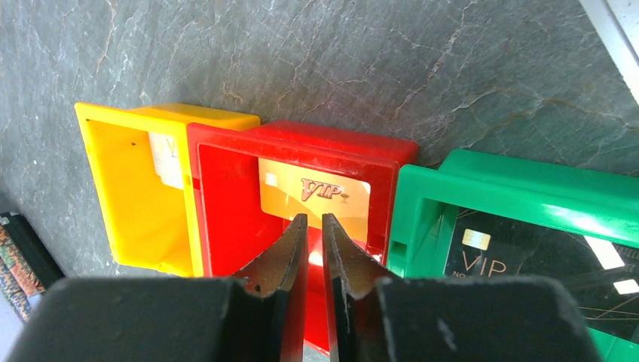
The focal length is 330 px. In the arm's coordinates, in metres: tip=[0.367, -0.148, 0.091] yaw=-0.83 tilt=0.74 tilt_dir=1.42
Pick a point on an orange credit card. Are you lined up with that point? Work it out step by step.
Orange credit card: at (300, 190)
Going straight down, the gripper lands at: (355, 189)
Offset right in the image ~ -0.039 m
Offset up in the image ~ -0.008 m
Image right, in the arm's axes = (cos(yaw), sin(yaw)) = (cos(-0.83), sin(-0.83)) = (0.675, -0.738)
Image up, in the arm's axes = (-sin(yaw), cos(yaw)) = (0.738, 0.675)
Move = offset right * image right + offset up * image up = -0.039 * (0.675, -0.738) + (-0.008) * (0.738, 0.675) = (-0.032, 0.023) m
New position = tip + move = (0.367, -0.148) + (-0.032, 0.023) = (0.335, -0.125) m
Length of the move = sqrt((-0.032)**2 + 0.023**2) = 0.039 m
Lined up (within 0.02 m)? 0.039 >= 0.02, so no
